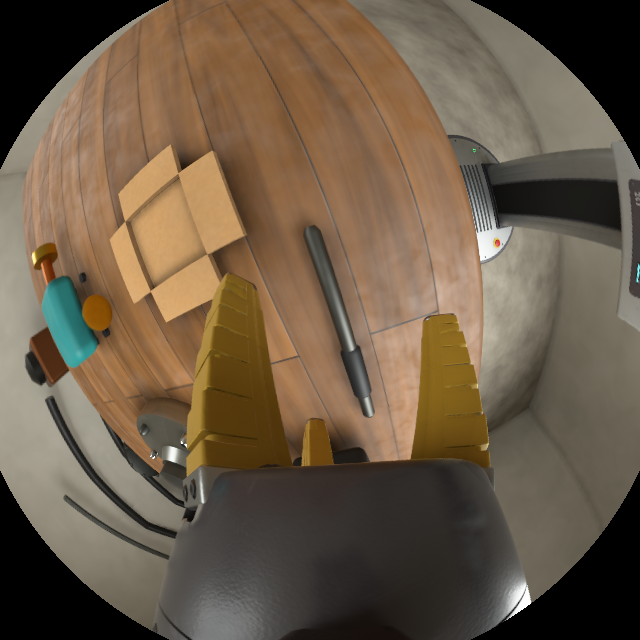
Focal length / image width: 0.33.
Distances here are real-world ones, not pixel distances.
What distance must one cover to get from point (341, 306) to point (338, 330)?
0.024 metres

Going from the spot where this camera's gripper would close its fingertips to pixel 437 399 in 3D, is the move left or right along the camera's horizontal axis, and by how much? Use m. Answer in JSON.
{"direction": "right", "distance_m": 0.035}

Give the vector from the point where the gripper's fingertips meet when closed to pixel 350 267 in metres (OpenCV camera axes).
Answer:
(0.020, -0.071, 0.057)

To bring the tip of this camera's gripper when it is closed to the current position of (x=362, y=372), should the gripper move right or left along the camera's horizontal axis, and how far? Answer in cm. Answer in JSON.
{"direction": "right", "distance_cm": 3.6}

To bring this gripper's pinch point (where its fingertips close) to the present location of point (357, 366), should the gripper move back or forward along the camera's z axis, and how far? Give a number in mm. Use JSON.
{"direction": "forward", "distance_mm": 76}

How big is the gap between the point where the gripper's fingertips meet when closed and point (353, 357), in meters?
0.077

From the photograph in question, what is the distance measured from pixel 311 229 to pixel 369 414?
218 mm

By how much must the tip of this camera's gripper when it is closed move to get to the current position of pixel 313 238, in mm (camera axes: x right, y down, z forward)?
(-13, -89, 32)

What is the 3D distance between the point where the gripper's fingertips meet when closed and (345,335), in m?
0.068

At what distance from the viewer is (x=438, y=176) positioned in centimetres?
15.0

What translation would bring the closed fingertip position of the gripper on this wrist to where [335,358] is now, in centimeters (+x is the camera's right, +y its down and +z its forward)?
(0.9, 1.9, 9.6)

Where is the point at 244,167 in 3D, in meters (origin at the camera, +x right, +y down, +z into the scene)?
(-0.069, -0.140, 0.152)

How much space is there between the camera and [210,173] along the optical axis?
0.453 ft

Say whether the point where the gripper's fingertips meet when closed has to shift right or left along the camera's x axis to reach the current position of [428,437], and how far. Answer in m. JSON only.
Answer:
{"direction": "right", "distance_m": 0.027}

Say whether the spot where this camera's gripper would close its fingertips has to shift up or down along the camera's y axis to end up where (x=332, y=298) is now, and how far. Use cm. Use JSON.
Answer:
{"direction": "up", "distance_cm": 4.1}

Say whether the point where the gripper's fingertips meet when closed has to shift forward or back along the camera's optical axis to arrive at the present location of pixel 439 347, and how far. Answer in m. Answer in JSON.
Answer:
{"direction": "back", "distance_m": 0.044}

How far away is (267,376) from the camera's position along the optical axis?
68mm

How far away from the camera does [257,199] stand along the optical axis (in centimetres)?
16.5

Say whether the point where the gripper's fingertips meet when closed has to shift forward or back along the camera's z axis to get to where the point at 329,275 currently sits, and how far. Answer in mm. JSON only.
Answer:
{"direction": "forward", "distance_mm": 44}
